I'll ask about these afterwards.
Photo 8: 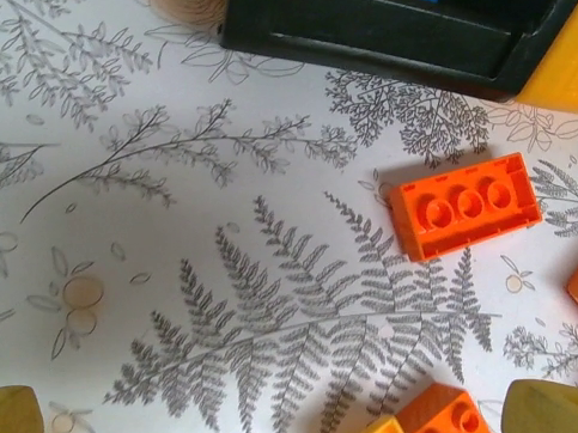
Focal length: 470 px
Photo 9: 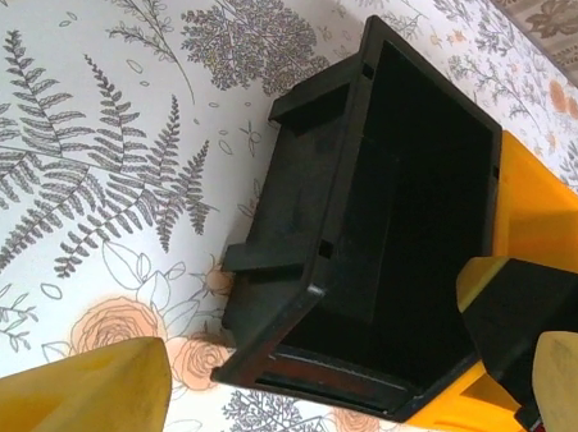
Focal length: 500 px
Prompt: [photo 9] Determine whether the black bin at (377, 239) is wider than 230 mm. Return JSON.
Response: {"result": false}

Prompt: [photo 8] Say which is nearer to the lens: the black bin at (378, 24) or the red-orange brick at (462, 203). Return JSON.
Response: {"result": "black bin"}

